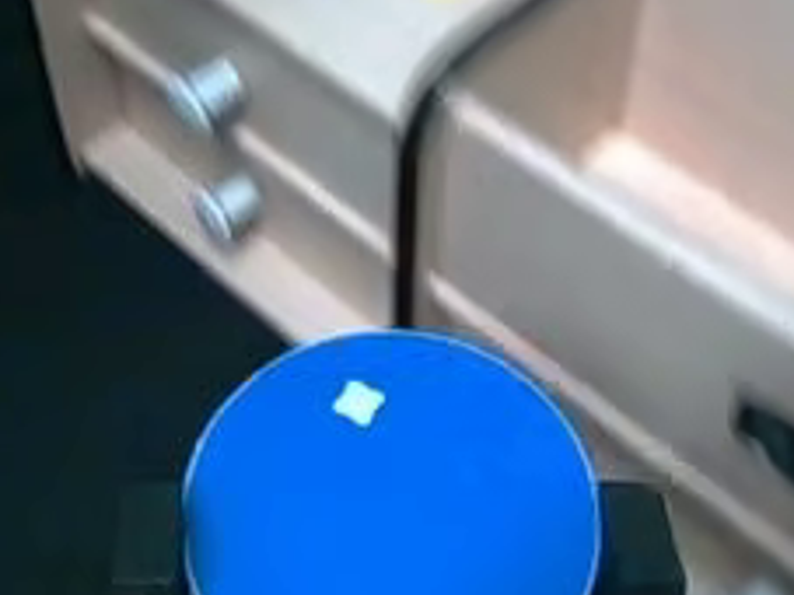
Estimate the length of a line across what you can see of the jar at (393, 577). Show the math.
Actual span ≈ 4.4 cm
Endpoints: (187, 577), (596, 577)
Span in pixels = 596 − 187 = 409 px
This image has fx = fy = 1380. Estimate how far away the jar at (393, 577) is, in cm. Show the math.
Distance from the camera = focal length × actual span ÷ span in pixels = 1380 × 4.4 ÷ 409 = 14.8 cm
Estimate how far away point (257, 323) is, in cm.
30.9
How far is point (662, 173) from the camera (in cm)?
28.4
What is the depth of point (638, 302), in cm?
22.1
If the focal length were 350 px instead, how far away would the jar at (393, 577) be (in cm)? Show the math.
Distance from the camera = focal length × actual span ÷ span in pixels = 350 × 4.4 ÷ 409 = 3.8 cm
